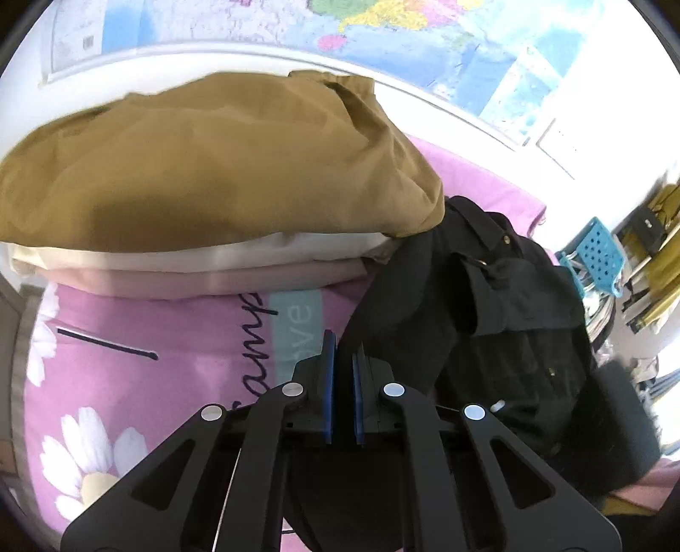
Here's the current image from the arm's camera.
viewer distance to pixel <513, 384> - 9.3 in
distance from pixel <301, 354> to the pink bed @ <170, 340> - 4.4 in
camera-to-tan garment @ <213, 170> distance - 5.3 in
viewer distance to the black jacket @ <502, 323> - 10.8 in
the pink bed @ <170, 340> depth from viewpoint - 7.0 in
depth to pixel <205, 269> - 7.0 in
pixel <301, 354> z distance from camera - 8.3 in
